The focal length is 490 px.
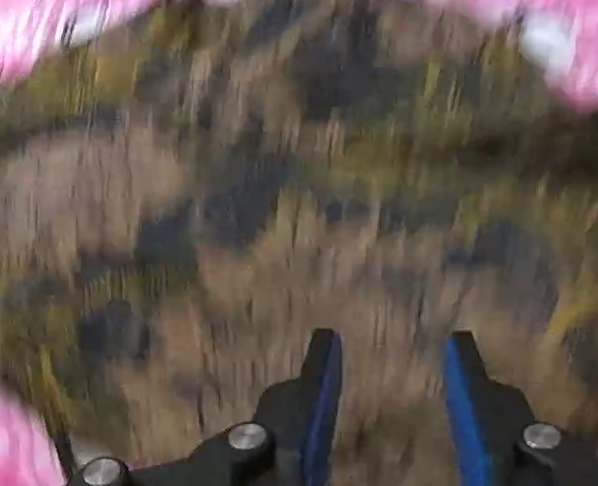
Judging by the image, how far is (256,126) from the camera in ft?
0.793

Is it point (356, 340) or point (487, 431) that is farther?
point (356, 340)

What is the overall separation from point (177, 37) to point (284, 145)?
13.8 cm

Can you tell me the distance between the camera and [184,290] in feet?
0.637

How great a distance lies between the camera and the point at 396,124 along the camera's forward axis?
0.705 feet

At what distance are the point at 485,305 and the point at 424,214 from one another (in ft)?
0.155

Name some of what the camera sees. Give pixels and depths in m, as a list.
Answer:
- garment (282, 185): 0.215 m

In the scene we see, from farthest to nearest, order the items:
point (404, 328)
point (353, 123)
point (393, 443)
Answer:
point (353, 123)
point (404, 328)
point (393, 443)

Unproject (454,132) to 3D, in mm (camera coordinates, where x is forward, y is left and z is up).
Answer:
(200, -67, 48)

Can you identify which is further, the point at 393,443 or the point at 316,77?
the point at 316,77

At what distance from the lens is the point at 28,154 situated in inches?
10.65

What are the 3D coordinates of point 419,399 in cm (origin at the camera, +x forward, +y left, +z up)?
(14.7, -3.7, -5.1)

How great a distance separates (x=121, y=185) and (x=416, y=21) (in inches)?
7.42

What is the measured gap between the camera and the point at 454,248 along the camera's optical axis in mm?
175

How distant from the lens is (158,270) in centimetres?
20.1

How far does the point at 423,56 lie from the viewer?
0.242 meters

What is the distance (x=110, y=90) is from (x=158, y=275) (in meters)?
0.149

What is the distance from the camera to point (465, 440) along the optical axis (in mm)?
84
